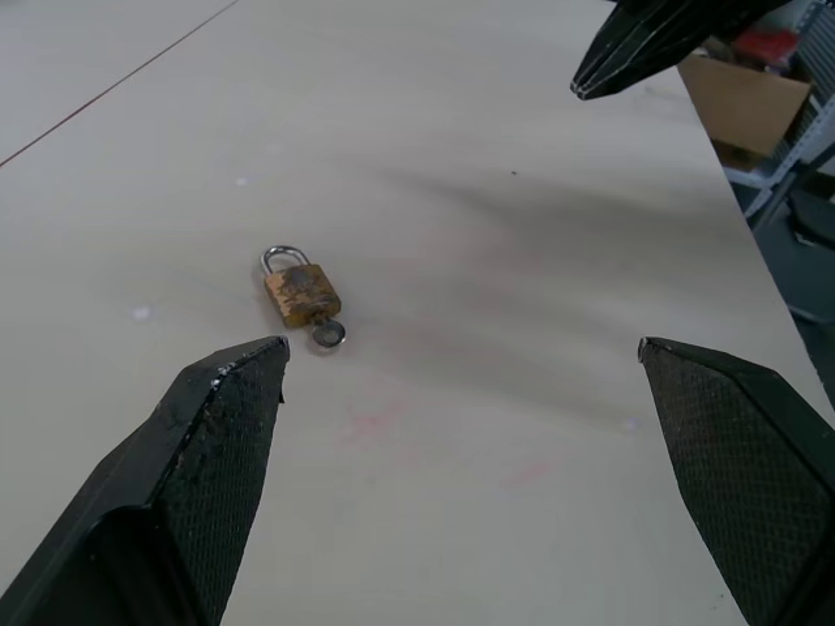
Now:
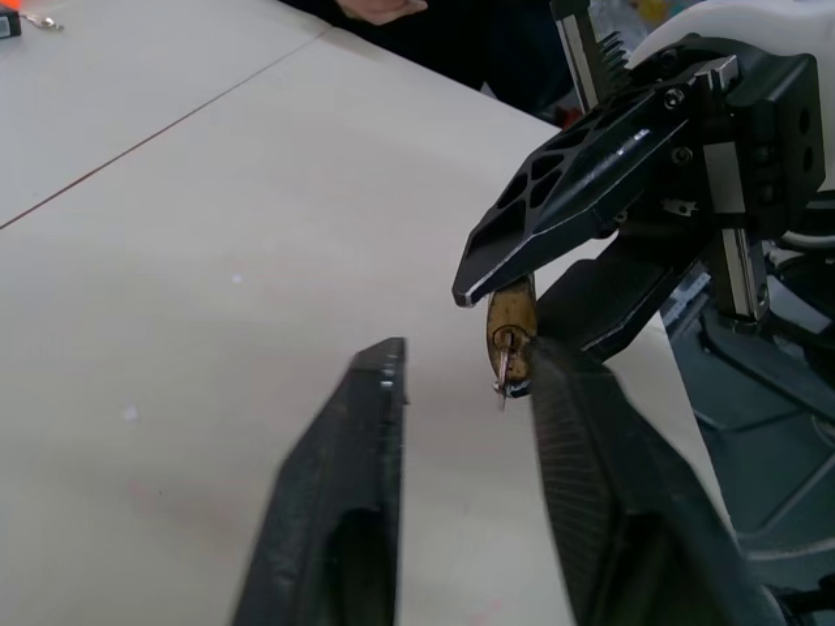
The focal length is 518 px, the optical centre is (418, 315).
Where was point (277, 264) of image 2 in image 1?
[284, 163]
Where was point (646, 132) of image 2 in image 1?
out of view
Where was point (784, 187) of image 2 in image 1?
moved
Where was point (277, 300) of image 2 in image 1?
[286, 196]
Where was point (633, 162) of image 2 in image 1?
moved
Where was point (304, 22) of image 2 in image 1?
out of view
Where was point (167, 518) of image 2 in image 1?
hidden
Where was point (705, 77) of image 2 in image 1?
out of view
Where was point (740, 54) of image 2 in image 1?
out of view
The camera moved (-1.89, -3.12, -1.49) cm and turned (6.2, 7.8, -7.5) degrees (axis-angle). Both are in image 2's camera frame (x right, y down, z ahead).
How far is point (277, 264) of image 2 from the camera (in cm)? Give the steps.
Same point in image 1: (284, 163)
Lens distortion: small
Corrected for the turn = (284, 163) rotated by (-6.2, -7.8, 7.5) degrees = (229, 196)
Shift in y = 196 - 264 = -68 px
Pixels from centre = 196 - 315 = -119 px
Depth = (focal length * move down - pixels from centre * move ahead) / shift = (518 * (-3.12) - (-119) * (-1.49)) / (-68) = (-1616.16 - 177.31) / (-68) = -1793.47 / (-68) = 26.4 cm
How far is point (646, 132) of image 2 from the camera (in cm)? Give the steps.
Same point in image 1: out of view, so can't triangulate
Depth by eye ≈ 12.5 cm
